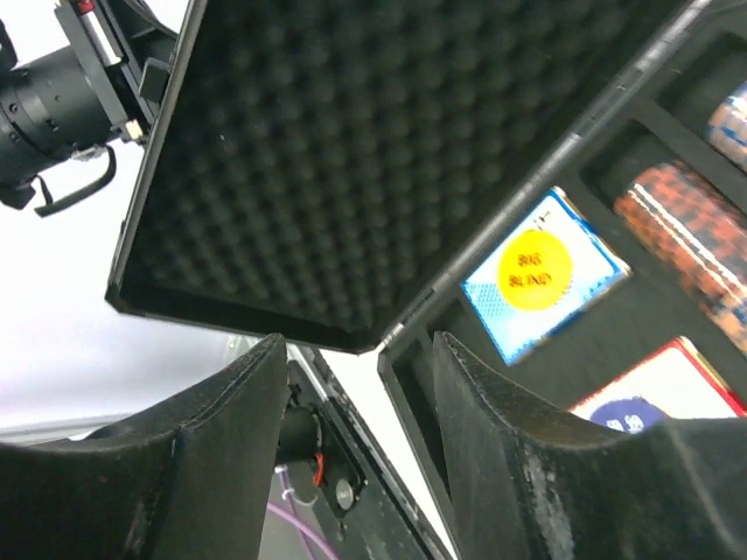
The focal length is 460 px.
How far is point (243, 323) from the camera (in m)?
0.32
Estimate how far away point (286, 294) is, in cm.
33.8
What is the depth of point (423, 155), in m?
0.30
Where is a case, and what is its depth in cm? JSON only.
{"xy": [346, 151], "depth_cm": 27.5}
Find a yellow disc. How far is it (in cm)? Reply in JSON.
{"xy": [535, 267], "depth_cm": 27.2}
